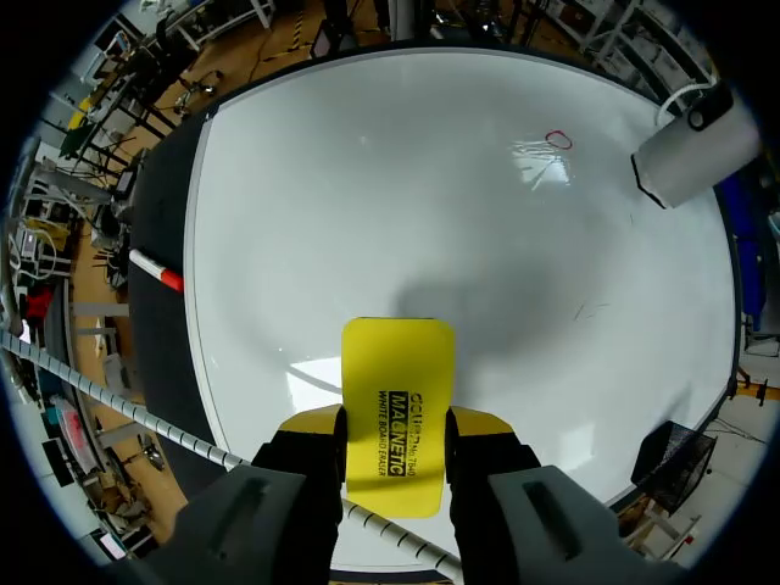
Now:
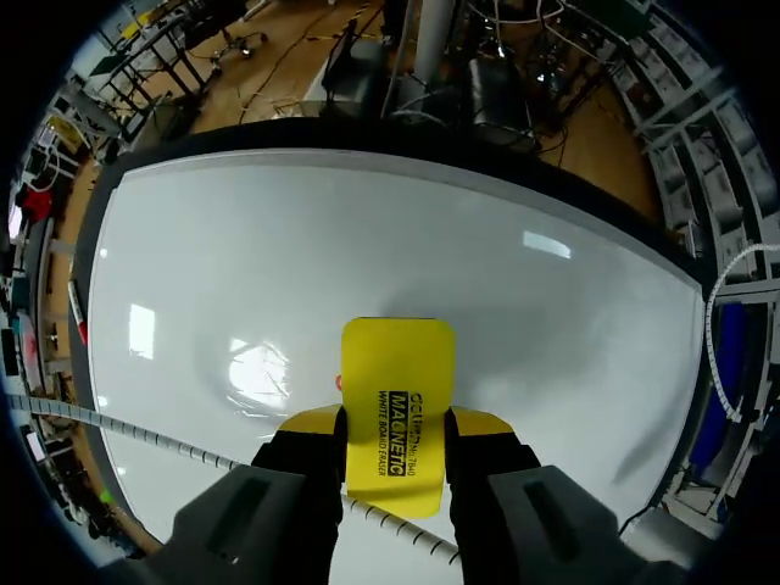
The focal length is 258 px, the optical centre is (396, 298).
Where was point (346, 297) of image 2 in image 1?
[524, 101]
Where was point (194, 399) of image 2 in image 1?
[440, 190]
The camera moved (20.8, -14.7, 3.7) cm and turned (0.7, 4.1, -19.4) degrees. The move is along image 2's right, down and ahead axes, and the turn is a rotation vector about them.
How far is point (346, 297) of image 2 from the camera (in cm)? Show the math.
In image 1: (524, 101)
Lens distortion: too large to triangulate
Depth by eye ~ 15.7 cm
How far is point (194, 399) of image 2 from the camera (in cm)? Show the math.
In image 1: (440, 190)
Lens distortion: too large to triangulate
Depth by eye ~ 14.8 cm
